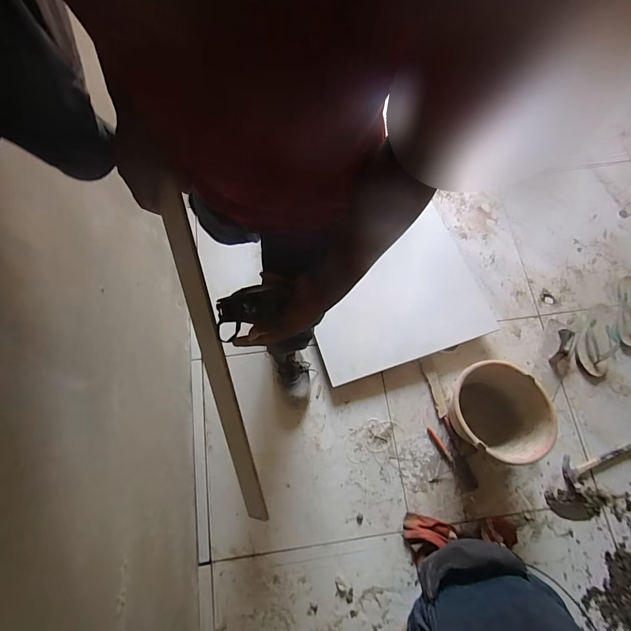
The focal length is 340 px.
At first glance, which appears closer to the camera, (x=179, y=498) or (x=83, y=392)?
(x=83, y=392)

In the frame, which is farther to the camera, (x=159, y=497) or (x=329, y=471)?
(x=329, y=471)

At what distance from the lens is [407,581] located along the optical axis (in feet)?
3.471

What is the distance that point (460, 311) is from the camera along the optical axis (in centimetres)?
131.5

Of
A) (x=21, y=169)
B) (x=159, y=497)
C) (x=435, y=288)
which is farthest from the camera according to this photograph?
(x=435, y=288)

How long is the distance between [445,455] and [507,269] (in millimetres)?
783

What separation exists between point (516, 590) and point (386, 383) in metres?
0.620

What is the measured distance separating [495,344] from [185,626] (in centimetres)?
128.7

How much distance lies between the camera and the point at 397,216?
1.347 feet

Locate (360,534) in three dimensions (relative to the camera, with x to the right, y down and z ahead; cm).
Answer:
(14.3, 69.6, 109.1)

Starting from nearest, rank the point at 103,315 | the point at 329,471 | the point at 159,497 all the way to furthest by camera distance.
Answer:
1. the point at 103,315
2. the point at 159,497
3. the point at 329,471

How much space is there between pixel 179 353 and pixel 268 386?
31.8cm

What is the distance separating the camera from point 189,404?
1.165 metres

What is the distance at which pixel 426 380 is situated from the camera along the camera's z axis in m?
1.228

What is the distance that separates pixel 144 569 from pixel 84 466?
0.322m

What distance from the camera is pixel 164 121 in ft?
1.347

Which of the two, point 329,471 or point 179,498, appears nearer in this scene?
point 179,498

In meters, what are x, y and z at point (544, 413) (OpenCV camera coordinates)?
(0.679, 0.290, 1.021)

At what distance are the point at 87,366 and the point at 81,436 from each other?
12.0 centimetres

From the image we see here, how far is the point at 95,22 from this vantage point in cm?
34.6

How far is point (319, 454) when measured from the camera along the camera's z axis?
1152mm

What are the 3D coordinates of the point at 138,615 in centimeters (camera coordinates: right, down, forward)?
(-35.4, 59.9, 68.8)

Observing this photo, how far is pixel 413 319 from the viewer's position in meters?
1.303
